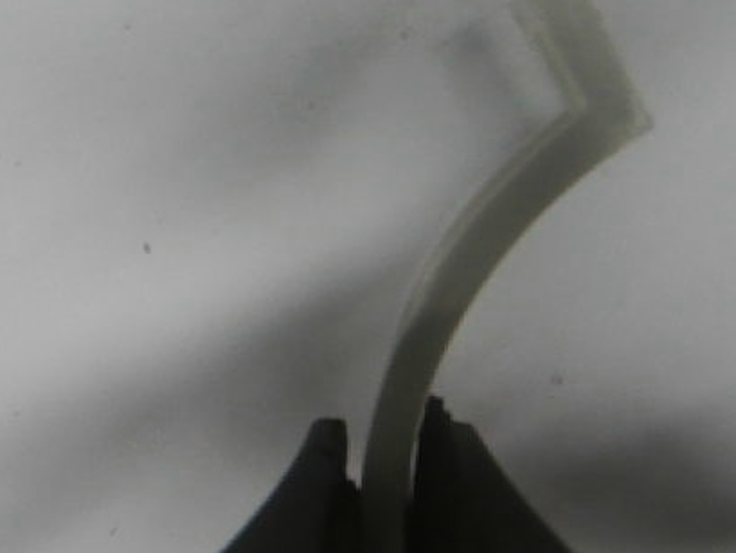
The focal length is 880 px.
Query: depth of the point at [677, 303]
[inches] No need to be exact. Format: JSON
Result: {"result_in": 6}
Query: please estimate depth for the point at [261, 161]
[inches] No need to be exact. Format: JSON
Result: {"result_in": 6}
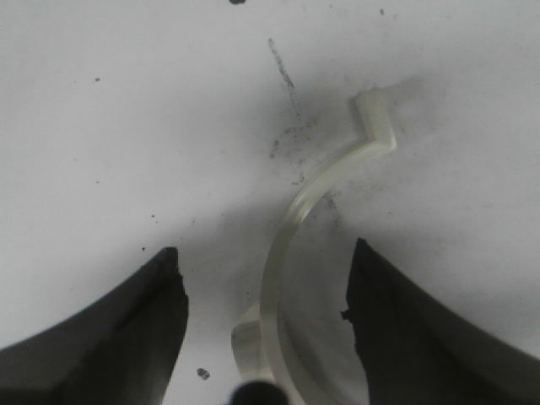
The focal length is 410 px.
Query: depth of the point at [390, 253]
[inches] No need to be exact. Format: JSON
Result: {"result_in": 6}
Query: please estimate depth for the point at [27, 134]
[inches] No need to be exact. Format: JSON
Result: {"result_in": 6}
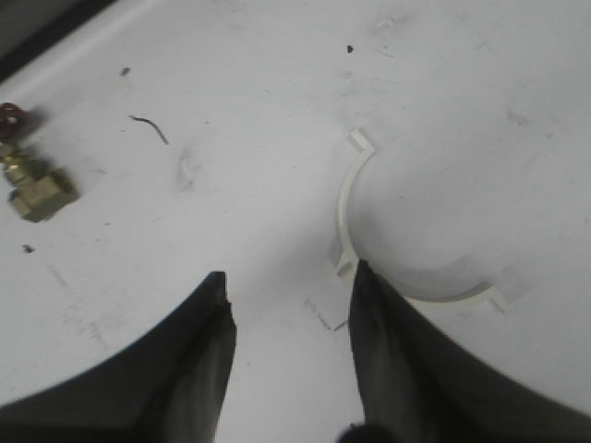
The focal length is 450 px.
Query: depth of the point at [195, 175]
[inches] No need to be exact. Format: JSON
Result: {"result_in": 12}
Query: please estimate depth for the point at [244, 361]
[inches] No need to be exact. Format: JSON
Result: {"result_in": 12}
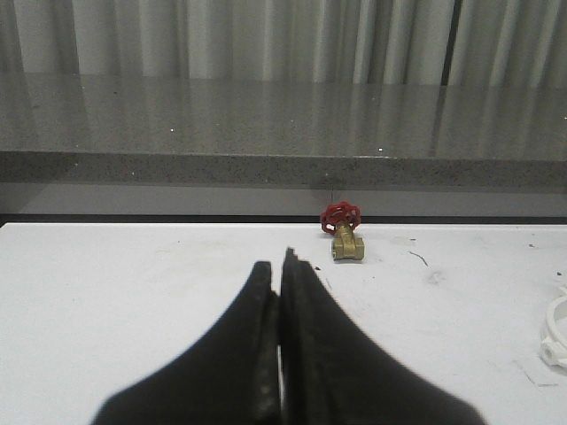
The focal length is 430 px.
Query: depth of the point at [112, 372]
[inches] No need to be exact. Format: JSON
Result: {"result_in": 13}
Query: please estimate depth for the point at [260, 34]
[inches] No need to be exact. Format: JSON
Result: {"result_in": 43}
